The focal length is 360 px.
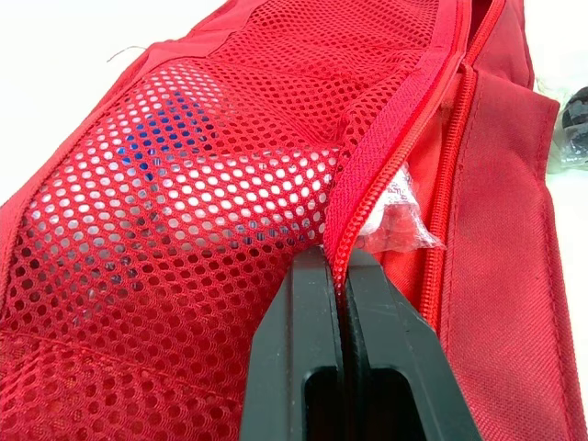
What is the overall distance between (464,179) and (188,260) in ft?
0.301

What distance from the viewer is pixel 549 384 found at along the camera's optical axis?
9.3 centimetres

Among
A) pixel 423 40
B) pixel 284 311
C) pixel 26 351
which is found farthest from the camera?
pixel 423 40

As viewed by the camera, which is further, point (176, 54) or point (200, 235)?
point (176, 54)

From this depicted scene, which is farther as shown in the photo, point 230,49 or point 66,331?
point 230,49

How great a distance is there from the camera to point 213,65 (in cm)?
14.0

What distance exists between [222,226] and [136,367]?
4.0cm

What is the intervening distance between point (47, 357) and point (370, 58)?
0.144 meters

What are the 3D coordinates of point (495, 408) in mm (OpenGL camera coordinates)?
(50, -47, -90)

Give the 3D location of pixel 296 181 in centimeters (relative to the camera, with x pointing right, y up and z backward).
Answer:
(0.0, 1.2, -10.2)

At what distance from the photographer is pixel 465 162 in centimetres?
12.3

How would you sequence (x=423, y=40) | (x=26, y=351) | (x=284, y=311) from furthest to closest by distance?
1. (x=423, y=40)
2. (x=26, y=351)
3. (x=284, y=311)

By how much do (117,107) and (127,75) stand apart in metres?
0.048

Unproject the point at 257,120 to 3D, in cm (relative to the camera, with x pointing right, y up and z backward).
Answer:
(-1.3, 3.5, -12.1)

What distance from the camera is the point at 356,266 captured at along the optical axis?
7.4cm

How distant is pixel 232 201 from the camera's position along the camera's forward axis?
103mm

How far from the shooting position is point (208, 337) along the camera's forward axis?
8.6 cm

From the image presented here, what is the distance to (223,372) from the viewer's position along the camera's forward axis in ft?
0.274

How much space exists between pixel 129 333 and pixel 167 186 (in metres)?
0.042

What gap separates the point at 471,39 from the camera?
169 mm

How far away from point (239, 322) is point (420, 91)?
0.087 metres

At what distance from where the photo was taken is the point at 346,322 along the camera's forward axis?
6.9 cm

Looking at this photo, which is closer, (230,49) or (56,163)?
(56,163)
